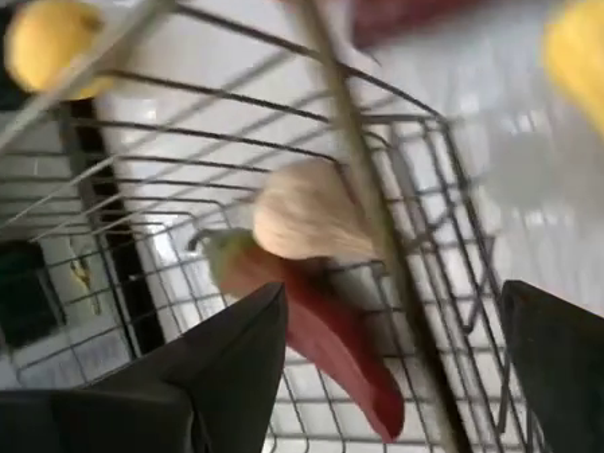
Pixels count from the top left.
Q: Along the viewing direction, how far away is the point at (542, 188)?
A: 16.0 cm
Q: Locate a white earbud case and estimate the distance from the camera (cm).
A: There isn't a white earbud case in this view.
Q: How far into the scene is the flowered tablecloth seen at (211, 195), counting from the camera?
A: I can't see the flowered tablecloth here.
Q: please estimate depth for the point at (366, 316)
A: 21.9 cm
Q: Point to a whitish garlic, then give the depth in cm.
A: (310, 213), 19.2 cm
